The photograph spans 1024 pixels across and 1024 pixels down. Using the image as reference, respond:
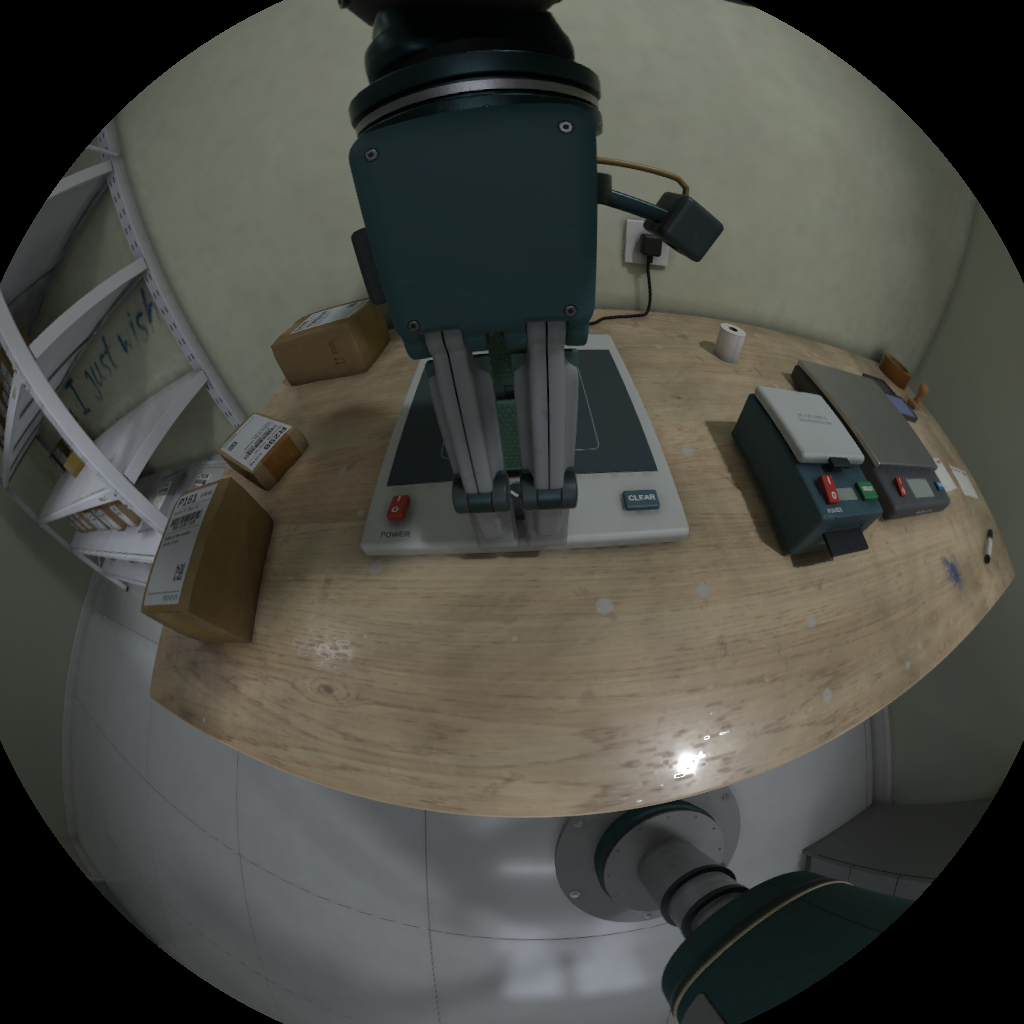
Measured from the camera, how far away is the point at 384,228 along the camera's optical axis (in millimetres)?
64

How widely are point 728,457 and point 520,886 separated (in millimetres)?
1175

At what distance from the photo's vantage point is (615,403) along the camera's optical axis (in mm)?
339

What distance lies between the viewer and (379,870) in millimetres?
558

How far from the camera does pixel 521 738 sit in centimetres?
19.4

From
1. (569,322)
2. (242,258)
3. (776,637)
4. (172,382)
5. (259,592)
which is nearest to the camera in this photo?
(569,322)

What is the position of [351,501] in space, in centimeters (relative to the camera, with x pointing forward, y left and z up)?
(32.4, 16.7, 1.1)

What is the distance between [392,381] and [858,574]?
639mm

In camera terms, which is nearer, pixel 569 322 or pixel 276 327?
pixel 569 322

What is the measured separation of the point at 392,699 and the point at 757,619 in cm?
29.5

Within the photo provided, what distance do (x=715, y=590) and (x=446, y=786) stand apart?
0.25 m

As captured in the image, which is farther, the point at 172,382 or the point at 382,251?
the point at 172,382

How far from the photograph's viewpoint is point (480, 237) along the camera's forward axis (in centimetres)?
6.9

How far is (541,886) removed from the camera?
532mm

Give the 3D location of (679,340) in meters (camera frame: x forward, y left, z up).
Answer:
(0.463, -0.278, 0.285)

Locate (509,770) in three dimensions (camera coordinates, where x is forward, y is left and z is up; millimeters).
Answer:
(181, 2, -174)

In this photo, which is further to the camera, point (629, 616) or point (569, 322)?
point (629, 616)

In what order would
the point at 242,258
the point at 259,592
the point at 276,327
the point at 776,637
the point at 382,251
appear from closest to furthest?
the point at 382,251
the point at 776,637
the point at 259,592
the point at 242,258
the point at 276,327

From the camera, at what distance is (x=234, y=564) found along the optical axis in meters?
0.24

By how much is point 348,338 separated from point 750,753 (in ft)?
2.16

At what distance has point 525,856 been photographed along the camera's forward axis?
601 mm

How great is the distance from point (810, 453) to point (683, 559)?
0.502 feet

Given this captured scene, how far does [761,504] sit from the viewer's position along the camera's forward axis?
277 mm
